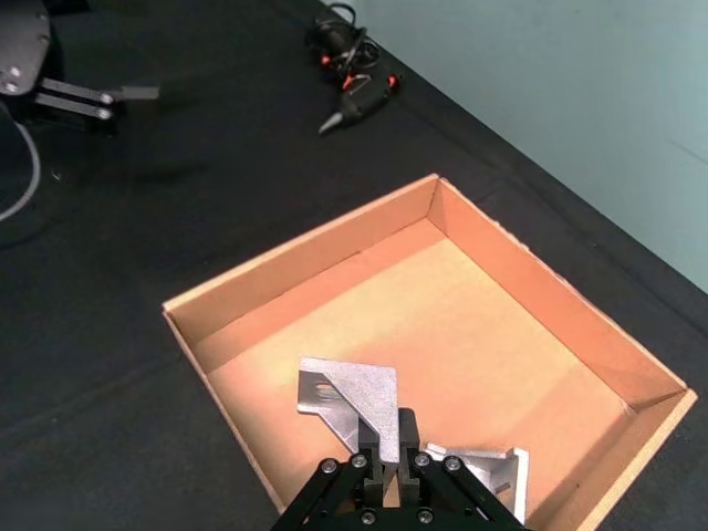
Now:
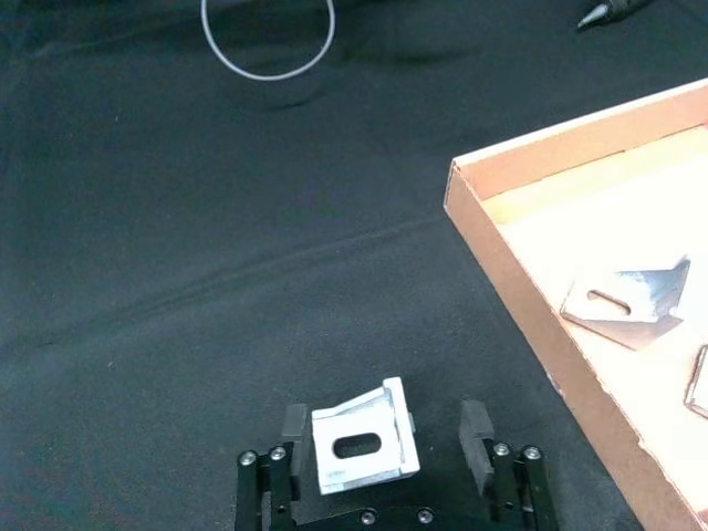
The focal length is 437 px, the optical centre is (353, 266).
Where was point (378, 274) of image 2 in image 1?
[102, 438]
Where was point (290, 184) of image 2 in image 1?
[0, 344]
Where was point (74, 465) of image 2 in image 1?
out of view
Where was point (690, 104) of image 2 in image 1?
[401, 207]
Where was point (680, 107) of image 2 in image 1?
[393, 211]
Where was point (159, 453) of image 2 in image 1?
out of view
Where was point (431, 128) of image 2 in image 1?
[173, 253]
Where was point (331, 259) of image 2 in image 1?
[45, 431]
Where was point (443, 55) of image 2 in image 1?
[190, 170]
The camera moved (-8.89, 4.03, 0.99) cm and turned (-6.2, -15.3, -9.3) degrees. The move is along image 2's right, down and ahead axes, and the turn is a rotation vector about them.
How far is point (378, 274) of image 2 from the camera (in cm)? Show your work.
Same point in image 1: (102, 438)
Lens distortion: small
With the camera's turn undone = (102, 438) rotated by (6.2, 15.3, 9.3) degrees = (227, 342)
Parallax in x = 227 - 378 = -151 px
Pixels from centre = 227 - 353 = -126 px
Depth = (focal length · move right - pixels from centre · move ahead) / parallax = (437 · (-8.89) - (-126) · 0.99) / (-151) = (-3884.93 - (-124.74)) / (-151) = -3760.19 / (-151) = 24.9 cm
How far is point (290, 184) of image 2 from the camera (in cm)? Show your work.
Same point in image 1: (0, 344)
Lens distortion: small
With the camera's turn undone = (0, 344) rotated by (6.2, 15.3, 9.3) degrees = (160, 248)
Parallax in x = 160 - 290 = -130 px
Pixels from centre = 160 - 353 = -193 px
Depth = (focal length · move right - pixels from centre · move ahead) / parallax = (437 · (-8.89) - (-193) · 0.99) / (-130) = (-3884.93 - (-191.07)) / (-130) = -3693.86 / (-130) = 28.4 cm
